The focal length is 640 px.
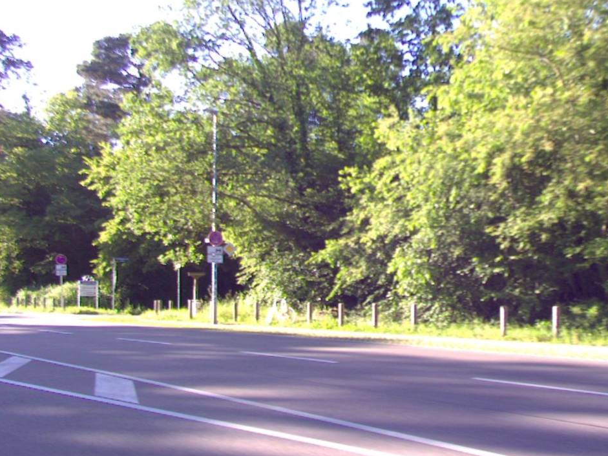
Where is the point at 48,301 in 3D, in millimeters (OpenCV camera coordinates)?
(-16353, 4727, 44736)

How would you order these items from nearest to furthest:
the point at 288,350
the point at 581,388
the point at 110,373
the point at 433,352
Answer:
the point at 581,388 → the point at 110,373 → the point at 433,352 → the point at 288,350

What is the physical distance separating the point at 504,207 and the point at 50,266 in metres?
41.9

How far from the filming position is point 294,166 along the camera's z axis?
30.4m

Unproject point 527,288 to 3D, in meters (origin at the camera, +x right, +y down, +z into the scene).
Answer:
(6.18, 1.60, 17.10)

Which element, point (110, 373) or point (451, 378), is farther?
point (110, 373)

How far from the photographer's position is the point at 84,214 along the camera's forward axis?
5087 centimetres

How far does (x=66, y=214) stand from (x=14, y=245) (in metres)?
4.91

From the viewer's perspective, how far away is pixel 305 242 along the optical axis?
30.2m

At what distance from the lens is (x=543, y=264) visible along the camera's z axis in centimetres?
1693

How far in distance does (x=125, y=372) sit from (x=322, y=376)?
3863 millimetres

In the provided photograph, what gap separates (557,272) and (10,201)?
43649mm

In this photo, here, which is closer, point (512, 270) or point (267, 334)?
point (512, 270)

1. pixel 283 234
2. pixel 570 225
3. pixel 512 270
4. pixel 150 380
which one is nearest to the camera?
pixel 150 380

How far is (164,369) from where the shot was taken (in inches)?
470

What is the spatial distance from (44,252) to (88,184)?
613 cm

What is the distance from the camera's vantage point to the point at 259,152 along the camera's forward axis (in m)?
31.2

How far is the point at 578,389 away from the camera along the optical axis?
312 inches

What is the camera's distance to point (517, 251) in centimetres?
1893

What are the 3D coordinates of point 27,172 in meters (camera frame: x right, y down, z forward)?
(-19.30, -3.69, 49.80)

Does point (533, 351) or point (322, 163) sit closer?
point (533, 351)

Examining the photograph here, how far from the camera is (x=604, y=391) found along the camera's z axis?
776 centimetres

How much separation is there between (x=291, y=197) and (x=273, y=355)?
1446 centimetres
